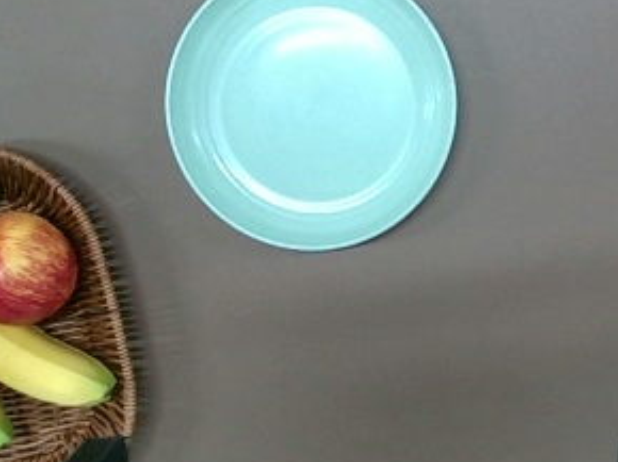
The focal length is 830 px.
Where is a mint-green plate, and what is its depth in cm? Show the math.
Location: (310, 81)
Edge pixels: (167, 104), (454, 104)
Size in the image = 454 - 167 = 287 px
Physical size: about 19.7 cm
Depth = focal length * physical size / size in the image = 830 * 19.7 / 287 = 57.0 cm
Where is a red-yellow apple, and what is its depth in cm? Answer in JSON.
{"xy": [11, 273], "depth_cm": 52.4}
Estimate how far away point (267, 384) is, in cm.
60.0
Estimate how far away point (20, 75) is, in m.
0.592
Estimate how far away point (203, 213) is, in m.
0.593
